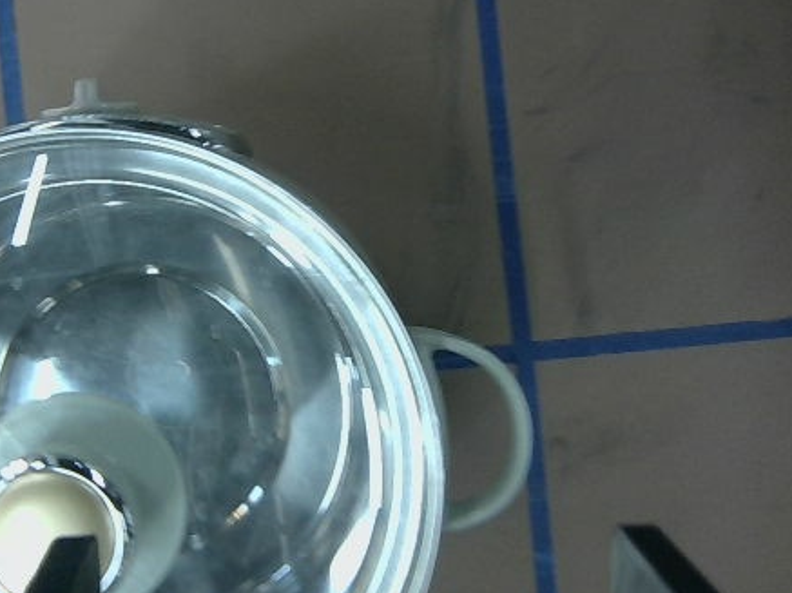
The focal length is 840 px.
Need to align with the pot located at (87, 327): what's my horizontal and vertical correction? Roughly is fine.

left by 0.10 metres, up by 0.00 metres

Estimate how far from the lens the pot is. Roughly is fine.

~0.36 metres

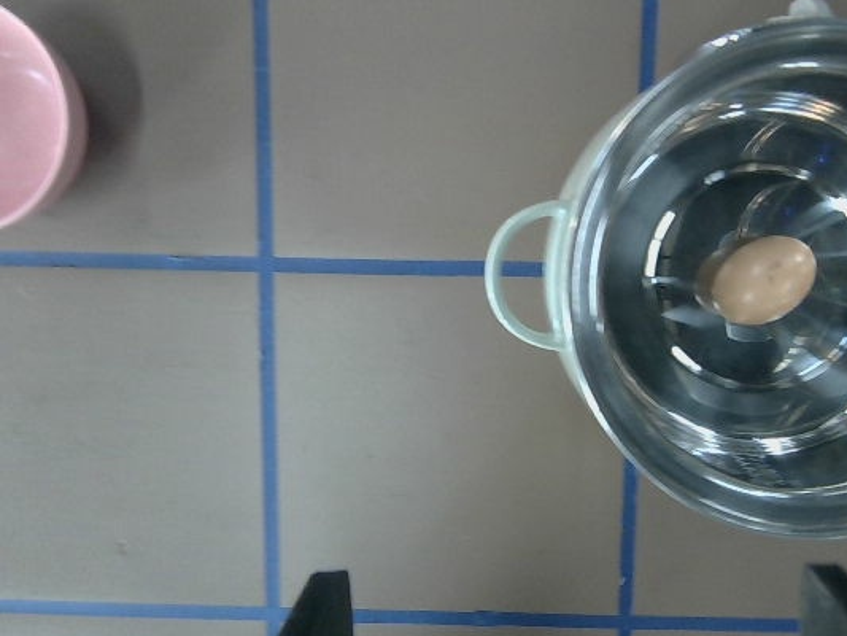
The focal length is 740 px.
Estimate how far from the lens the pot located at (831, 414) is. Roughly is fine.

~0.43 metres

